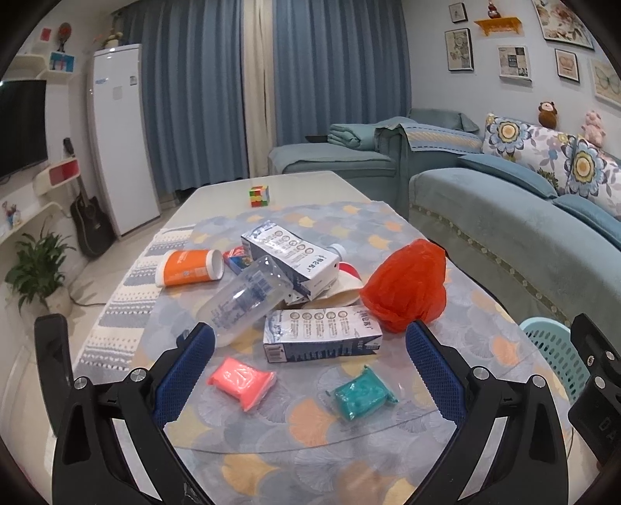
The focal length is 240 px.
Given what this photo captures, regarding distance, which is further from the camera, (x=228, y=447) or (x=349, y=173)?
(x=349, y=173)

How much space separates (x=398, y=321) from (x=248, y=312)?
169 mm

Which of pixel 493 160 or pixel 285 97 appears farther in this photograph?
pixel 285 97

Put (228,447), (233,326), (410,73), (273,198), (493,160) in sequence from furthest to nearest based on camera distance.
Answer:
(410,73) → (493,160) → (273,198) → (233,326) → (228,447)

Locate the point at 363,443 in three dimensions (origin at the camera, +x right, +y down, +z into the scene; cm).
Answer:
(4.9, 17.1, 17.0)

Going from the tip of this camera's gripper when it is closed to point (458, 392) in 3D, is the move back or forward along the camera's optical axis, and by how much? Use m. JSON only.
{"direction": "back", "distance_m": 0.073}

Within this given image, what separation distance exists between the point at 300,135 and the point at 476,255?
6.168 ft

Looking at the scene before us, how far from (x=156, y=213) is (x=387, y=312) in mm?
2167

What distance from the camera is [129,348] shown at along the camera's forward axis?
26.2cm

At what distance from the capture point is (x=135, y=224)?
1.64 m

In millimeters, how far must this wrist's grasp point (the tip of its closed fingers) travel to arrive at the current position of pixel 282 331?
135

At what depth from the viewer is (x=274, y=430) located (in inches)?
7.30

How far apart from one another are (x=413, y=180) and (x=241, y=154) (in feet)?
5.16

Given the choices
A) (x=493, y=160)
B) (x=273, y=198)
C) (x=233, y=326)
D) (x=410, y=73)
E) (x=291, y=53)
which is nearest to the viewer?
(x=233, y=326)

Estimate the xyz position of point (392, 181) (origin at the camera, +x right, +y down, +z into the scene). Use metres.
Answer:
(0.510, -0.484, 1.395)

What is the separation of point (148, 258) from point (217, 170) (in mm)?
1826

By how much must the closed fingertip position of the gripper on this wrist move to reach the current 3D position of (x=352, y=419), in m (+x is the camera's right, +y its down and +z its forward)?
(0.038, 0.112, 0.049)

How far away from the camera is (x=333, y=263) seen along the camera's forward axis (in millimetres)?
284

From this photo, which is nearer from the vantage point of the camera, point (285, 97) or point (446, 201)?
point (446, 201)

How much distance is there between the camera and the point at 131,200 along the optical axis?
1548 mm

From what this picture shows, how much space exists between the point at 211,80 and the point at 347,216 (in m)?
2.05

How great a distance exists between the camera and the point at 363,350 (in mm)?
253

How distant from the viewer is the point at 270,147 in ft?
6.78

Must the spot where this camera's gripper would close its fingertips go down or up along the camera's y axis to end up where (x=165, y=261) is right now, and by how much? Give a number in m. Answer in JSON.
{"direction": "up", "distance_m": 0.028}

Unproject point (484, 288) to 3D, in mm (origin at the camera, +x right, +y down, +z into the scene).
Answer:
(758, 132, 839)

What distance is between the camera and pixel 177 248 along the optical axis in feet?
1.71

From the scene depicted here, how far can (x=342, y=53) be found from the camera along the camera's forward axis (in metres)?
1.71
